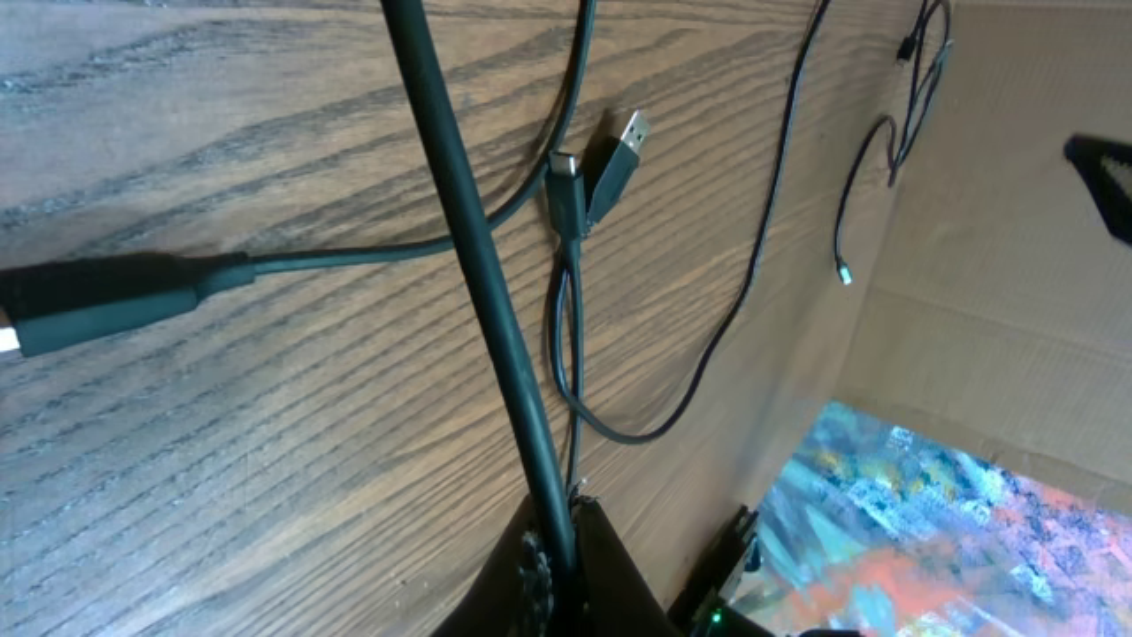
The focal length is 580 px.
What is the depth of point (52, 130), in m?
0.092
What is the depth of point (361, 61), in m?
0.129
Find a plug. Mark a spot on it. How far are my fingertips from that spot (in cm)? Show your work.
Where the fingertips would meet: at (562, 523), depth: about 9.5 cm
Plug: at (73, 301), depth: about 9.8 cm
Forward = object depth - fingertip depth = 9.8 - 9.5 = 0.3 cm
Right of the fingertips: about -8.4 cm
Down from the fingertips: about -3.7 cm
Total distance = sqrt(forward^2 + right^2 + down^2) = sqrt(0.3^2 + (-8.4)^2 + (-3.7)^2) = 9.2 cm
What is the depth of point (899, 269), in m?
0.846
